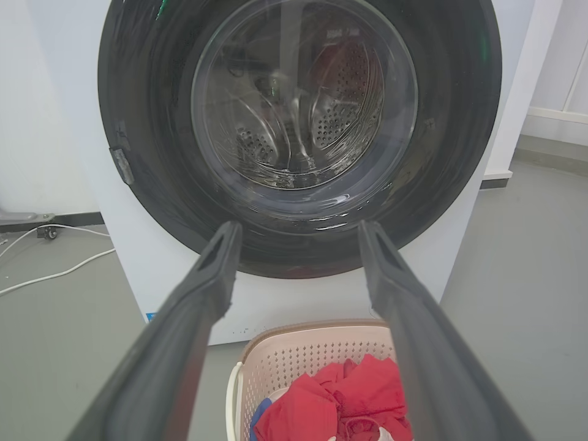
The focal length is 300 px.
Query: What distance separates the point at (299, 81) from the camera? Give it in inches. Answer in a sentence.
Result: Measured from the camera, the point at (299, 81) is 16.4 inches away.
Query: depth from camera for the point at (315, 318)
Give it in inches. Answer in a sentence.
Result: In this image, the depth of the point at (315, 318) is roughly 24.7 inches.
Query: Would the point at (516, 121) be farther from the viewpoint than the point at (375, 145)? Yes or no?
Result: Yes
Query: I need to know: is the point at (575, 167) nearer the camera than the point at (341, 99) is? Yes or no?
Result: No
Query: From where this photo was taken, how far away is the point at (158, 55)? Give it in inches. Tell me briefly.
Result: The camera depth at the point at (158, 55) is 13.1 inches.
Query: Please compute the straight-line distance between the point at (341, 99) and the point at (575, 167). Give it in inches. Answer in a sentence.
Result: The real-world distance between the point at (341, 99) and the point at (575, 167) is approximately 62.2 inches.
